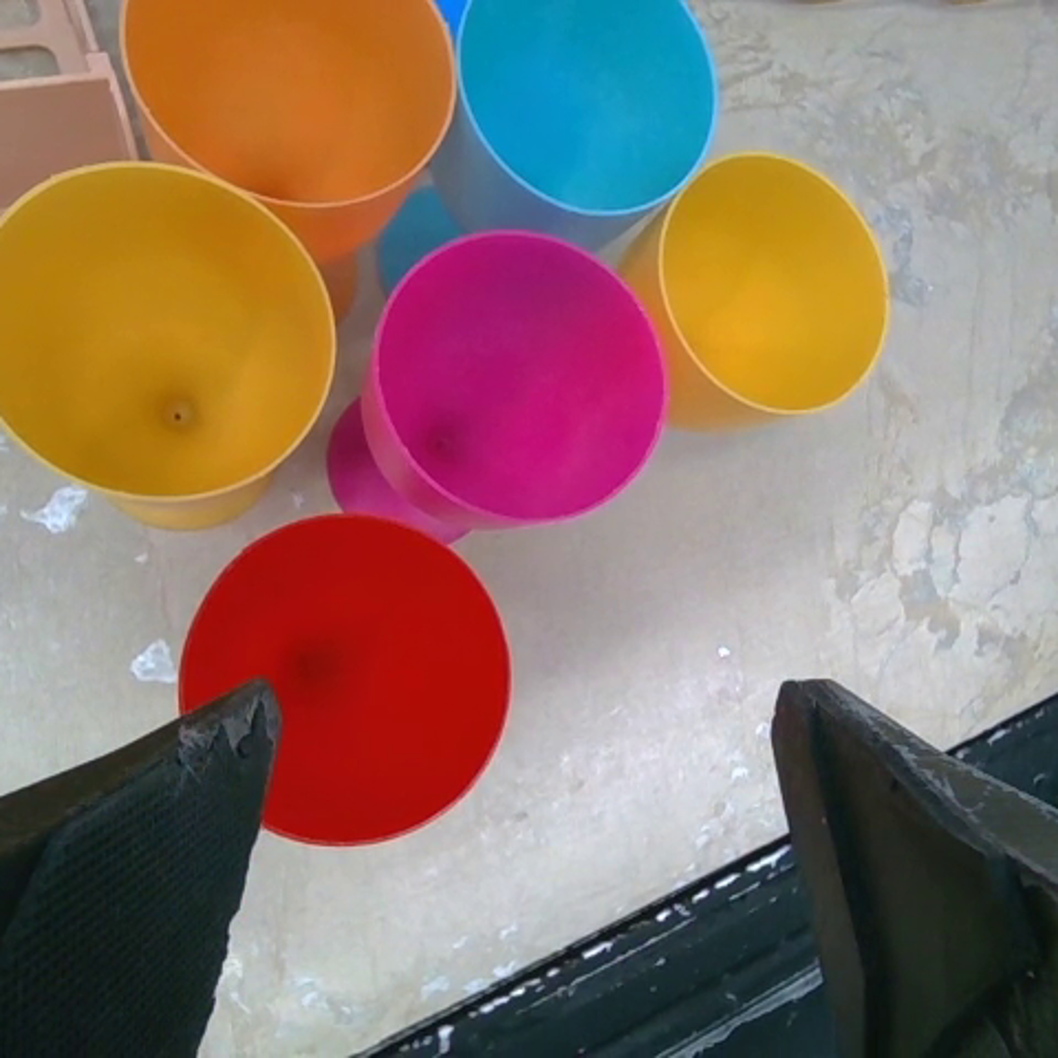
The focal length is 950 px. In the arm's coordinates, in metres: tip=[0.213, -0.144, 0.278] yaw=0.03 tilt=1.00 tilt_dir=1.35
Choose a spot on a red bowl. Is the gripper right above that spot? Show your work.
Red bowl: at (351, 616)
Spot straight below the gripper: (387, 674)
Error right in the image ~ -0.010 m
Error up in the image ~ 0.018 m
Image right, in the arm's axes = (cos(yaw), sin(yaw)) = (cos(0.03), sin(0.03)) = (1.000, 0.030)
Image up, in the arm's axes = (-sin(yaw), cos(yaw)) = (-0.030, 1.000)
Move = error right * image right + error up * image up = -0.010 * (1.000, 0.030) + 0.018 * (-0.030, 1.000) = (-0.011, 0.018) m
New position = tip + move = (0.213, -0.144) + (-0.011, 0.018) = (0.202, -0.126) m
Length of the move = sqrt((-0.011)**2 + 0.018**2) = 0.021 m
Lined up (within 0.02 m)? 0.021 >= 0.02, so no
